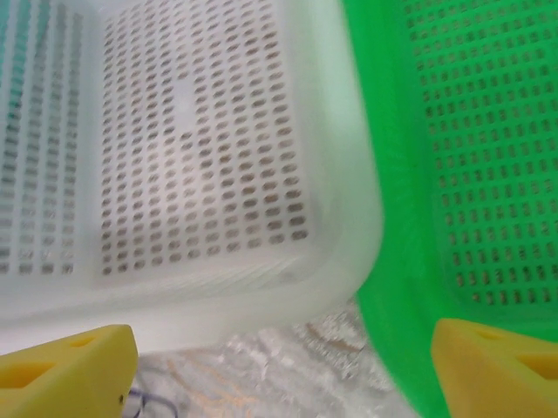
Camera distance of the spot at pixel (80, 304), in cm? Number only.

26.1

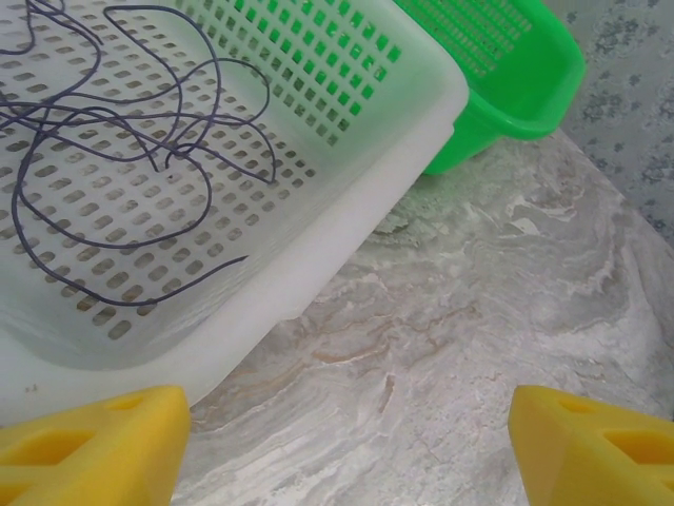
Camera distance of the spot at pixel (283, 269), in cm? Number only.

12.9

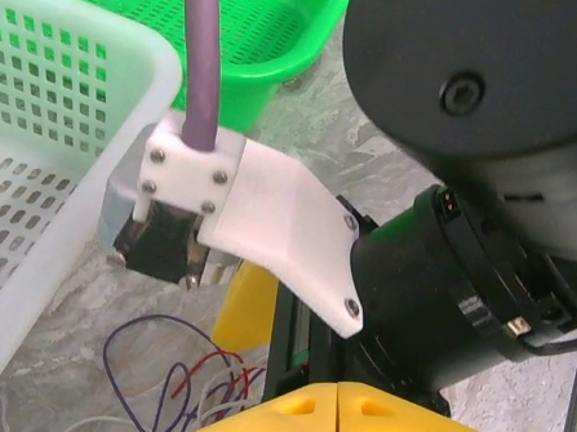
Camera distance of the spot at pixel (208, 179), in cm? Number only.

12.0

